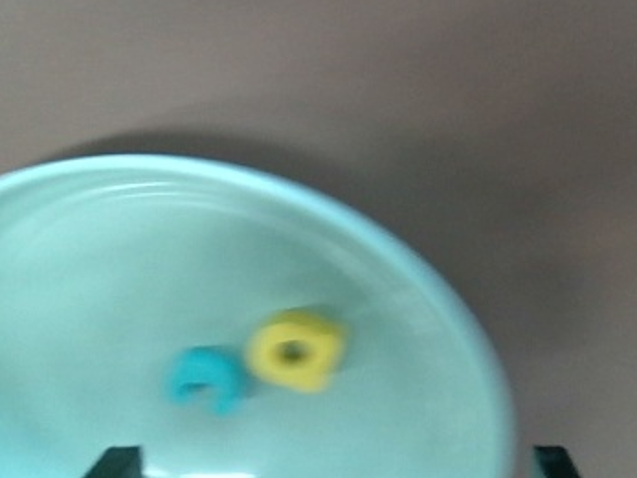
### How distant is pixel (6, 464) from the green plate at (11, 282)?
The distance of the green plate at (11, 282) from pixel (6, 464) is about 0.077 m.

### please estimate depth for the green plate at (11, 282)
The green plate at (11, 282) has a depth from the camera of 0.232 m.

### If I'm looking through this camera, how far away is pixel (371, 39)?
The image puts pixel (371, 39) at a depth of 0.184 m.

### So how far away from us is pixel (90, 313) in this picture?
Pixel (90, 313) appears at a camera distance of 0.238 m.

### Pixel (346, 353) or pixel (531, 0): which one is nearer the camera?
In the comparison between pixel (346, 353) and pixel (531, 0), the closer to the camera is pixel (531, 0).

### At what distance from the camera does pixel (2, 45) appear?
The distance from the camera to pixel (2, 45) comes out to 0.199 m.

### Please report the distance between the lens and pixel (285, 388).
Looking through the camera, pixel (285, 388) is about 0.243 m away.

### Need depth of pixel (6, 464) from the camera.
The camera depth at pixel (6, 464) is 0.267 m.

